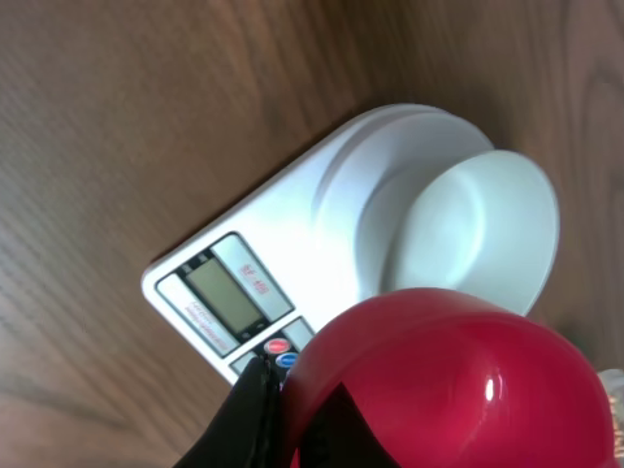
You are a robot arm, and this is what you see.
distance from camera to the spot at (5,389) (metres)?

0.224

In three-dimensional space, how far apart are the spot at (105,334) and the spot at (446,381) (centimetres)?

20.2

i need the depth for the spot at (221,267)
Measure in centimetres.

23.5

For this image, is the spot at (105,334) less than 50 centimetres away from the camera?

Yep.

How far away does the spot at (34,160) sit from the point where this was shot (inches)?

7.8

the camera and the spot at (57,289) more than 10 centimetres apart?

Yep.

